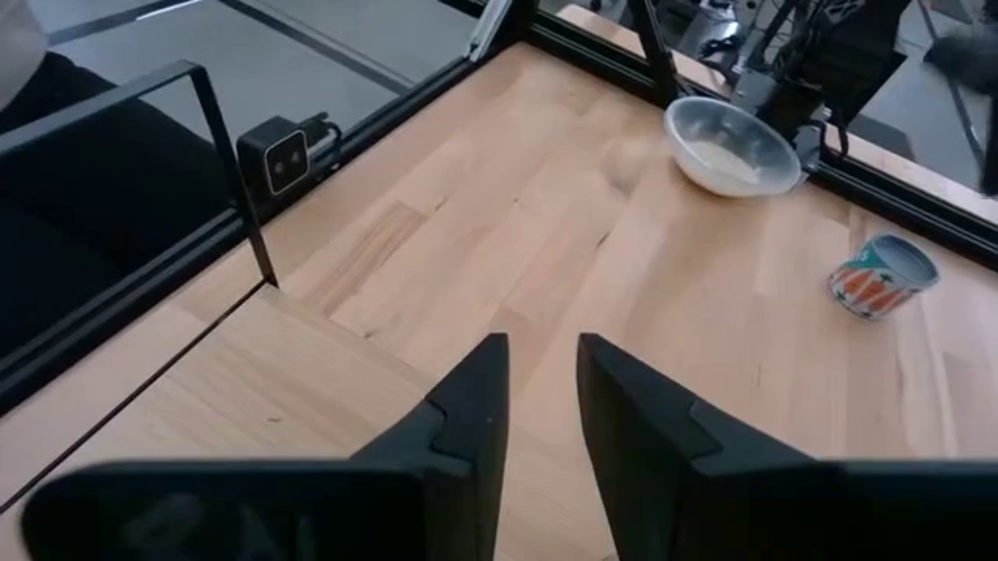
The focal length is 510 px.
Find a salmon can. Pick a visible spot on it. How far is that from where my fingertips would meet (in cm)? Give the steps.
Where the fingertips would meet: pixel (544, 364), depth: about 10.9 cm
Salmon can: pixel (889, 273), depth: about 45.2 cm
Ahead = object depth - fingertip depth = 45.2 - 10.9 = 34.3 cm
Right of the fingertips: about 34.6 cm
Down from the fingertips: about -2.3 cm
Straight-line distance = sqrt(ahead^2 + right^2 + down^2) = sqrt(34.3^2 + 34.6^2 + (-2.3)^2) = 48.8 cm
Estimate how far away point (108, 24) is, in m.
1.800
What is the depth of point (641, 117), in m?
0.630
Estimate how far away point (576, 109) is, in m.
0.606
